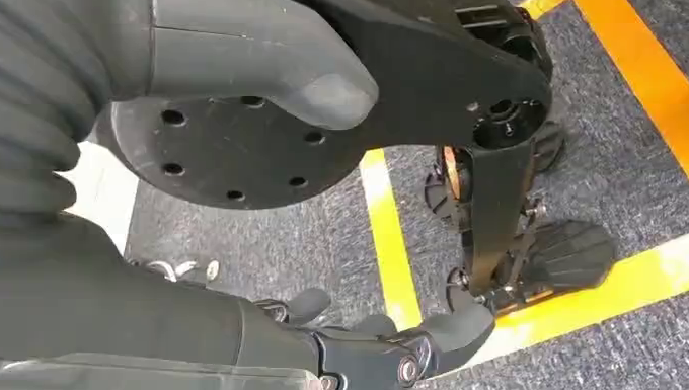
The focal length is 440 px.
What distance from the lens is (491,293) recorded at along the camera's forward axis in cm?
61.8

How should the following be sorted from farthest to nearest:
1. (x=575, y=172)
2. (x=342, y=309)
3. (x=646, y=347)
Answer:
1. (x=342, y=309)
2. (x=575, y=172)
3. (x=646, y=347)

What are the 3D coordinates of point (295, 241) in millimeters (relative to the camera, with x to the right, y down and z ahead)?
(-108, 105, 997)

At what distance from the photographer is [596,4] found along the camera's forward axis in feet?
2.389

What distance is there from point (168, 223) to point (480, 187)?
48.64 inches

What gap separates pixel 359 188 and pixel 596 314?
1.705 feet

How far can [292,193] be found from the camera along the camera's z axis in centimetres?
24.2

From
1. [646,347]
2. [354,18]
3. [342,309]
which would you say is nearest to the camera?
[354,18]

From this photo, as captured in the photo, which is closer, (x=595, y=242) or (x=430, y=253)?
(x=595, y=242)

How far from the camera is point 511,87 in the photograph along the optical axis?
0.263 meters

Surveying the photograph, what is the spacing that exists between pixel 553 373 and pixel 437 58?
501 mm

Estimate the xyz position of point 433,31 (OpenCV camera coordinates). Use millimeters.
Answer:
(45, -83, 221)

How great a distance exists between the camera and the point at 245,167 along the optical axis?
0.219m

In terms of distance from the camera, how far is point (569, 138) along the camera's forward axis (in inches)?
26.34

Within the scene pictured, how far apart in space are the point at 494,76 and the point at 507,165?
4.32 inches

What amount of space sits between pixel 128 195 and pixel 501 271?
4.884ft

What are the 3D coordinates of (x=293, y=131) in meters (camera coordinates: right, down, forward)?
(-0.023, -0.029, 0.205)

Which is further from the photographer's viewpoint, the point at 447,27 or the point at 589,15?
the point at 589,15

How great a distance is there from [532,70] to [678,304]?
43.1 cm

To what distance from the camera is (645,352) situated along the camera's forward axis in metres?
0.499

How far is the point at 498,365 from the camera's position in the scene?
607 millimetres

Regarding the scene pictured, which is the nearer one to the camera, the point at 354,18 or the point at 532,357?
the point at 354,18

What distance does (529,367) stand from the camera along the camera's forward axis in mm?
578
